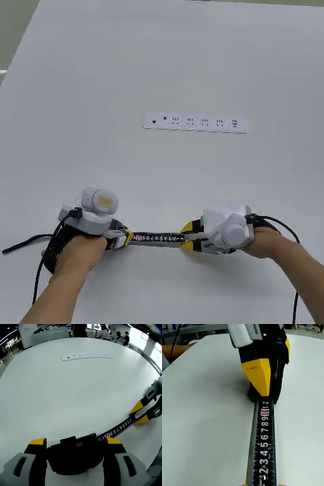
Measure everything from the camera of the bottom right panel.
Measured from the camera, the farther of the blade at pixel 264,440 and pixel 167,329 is pixel 167,329.
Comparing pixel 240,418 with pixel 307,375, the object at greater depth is pixel 307,375.
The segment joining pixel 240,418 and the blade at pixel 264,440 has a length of 6 centimetres.
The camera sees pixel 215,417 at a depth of 20 centimetres.
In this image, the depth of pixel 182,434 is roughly 18 centimetres.
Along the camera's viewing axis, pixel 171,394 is 25 centimetres out.
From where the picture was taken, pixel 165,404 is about 23 centimetres away.
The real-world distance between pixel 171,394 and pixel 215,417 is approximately 12 centimetres.
